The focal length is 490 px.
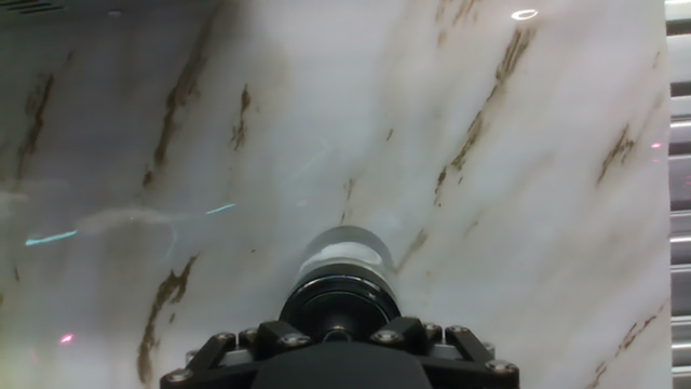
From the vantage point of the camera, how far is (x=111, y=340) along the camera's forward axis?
364 millimetres

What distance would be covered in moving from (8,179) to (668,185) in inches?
18.10

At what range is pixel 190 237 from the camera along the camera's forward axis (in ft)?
1.149

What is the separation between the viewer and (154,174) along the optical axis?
0.344 metres

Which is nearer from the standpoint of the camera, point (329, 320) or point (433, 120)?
point (329, 320)

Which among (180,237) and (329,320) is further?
(180,237)

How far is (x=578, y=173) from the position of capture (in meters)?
0.333

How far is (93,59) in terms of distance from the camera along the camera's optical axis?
0.332m

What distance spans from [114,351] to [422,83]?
11.70 inches

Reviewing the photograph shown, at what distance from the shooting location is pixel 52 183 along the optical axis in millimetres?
347

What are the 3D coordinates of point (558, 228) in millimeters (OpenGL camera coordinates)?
(145, -26, -339)

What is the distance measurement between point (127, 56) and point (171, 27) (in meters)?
0.036

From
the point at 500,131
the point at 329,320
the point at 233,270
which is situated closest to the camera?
the point at 329,320

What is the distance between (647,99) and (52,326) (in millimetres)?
449

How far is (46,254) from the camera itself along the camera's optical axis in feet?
1.166

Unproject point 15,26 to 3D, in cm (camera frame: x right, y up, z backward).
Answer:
(-22.5, 11.0, -32.9)

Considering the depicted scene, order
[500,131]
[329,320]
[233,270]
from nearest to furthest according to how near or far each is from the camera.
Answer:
[329,320], [500,131], [233,270]

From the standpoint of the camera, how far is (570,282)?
0.345m

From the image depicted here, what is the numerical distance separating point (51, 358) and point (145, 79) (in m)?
0.221

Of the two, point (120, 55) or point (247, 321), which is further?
point (247, 321)

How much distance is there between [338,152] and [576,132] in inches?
6.30

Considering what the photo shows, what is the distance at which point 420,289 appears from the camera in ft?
1.149

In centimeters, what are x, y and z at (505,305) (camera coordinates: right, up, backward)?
(11.2, -8.2, -34.9)
